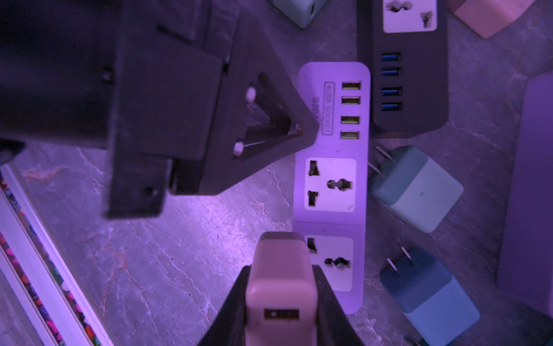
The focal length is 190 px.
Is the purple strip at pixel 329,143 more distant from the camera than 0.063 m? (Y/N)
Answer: Y
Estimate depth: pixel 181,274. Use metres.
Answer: 0.171 m
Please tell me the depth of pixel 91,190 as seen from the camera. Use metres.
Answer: 0.179 m
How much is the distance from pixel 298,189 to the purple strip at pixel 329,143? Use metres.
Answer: 0.036 m
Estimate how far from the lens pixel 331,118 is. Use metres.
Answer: 0.133 m
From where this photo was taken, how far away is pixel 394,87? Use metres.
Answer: 0.130 m
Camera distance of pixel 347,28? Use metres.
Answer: 0.163 m
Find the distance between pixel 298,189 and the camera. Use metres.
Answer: 0.133 m
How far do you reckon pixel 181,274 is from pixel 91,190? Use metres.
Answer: 0.111 m
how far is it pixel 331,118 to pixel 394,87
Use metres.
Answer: 0.046 m
